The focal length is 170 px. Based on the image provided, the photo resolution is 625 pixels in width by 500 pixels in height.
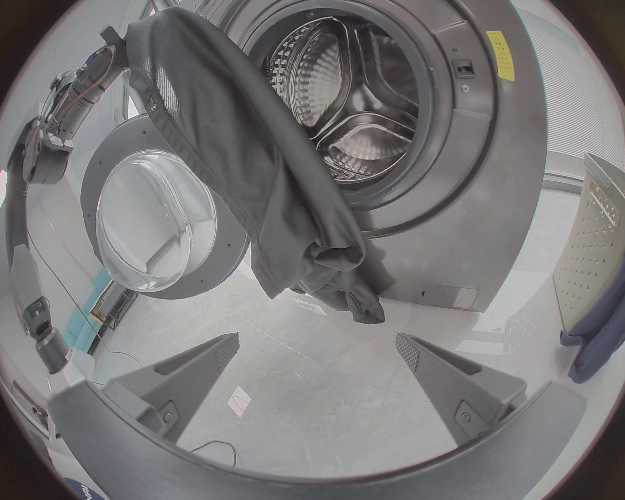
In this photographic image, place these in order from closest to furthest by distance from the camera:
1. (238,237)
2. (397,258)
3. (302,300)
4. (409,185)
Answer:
(409,185) → (397,258) → (238,237) → (302,300)

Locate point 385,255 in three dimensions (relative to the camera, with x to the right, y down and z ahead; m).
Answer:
(0.148, 0.013, 0.326)

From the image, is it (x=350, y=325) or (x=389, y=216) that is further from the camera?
(x=350, y=325)

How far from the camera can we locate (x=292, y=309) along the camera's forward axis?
1.858 ft

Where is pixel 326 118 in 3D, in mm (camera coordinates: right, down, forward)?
(41, -400, 439)

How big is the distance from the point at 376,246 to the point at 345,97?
409 millimetres

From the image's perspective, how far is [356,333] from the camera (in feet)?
1.374

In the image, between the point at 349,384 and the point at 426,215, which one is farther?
the point at 349,384

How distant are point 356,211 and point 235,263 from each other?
313mm

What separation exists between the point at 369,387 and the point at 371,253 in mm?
308

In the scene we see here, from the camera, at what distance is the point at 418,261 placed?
0.954 ft

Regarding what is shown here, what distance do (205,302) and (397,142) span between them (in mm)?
1087

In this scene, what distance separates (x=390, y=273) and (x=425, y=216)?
0.168m

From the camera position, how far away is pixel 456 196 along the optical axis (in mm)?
178

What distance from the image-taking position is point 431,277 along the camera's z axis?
0.301 meters

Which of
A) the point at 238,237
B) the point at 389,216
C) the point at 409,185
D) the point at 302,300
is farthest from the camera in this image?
the point at 302,300

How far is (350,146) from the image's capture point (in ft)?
1.563

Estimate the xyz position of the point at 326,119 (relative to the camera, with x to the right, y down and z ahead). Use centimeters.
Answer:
(4.2, -39.7, 44.0)

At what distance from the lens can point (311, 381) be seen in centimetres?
36.5

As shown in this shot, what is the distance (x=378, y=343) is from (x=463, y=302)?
0.746 feet

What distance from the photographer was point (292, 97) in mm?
423

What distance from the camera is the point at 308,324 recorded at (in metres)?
0.499
